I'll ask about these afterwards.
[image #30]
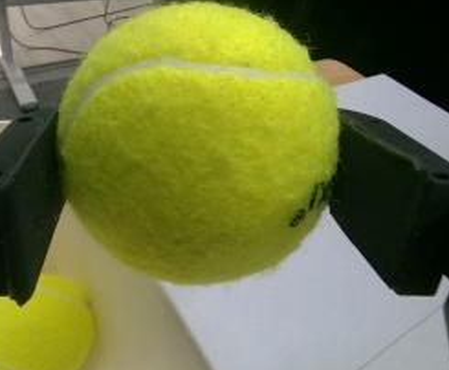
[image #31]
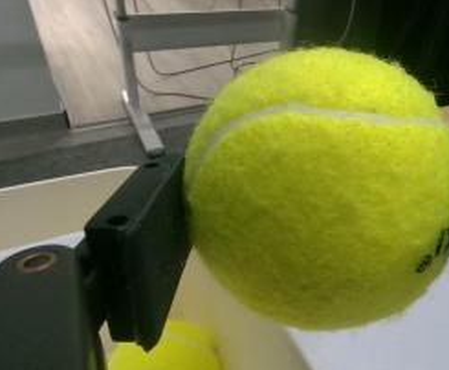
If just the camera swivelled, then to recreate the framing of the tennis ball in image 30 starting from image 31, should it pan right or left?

right

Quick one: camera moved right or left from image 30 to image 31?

left

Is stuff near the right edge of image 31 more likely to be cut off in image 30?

no

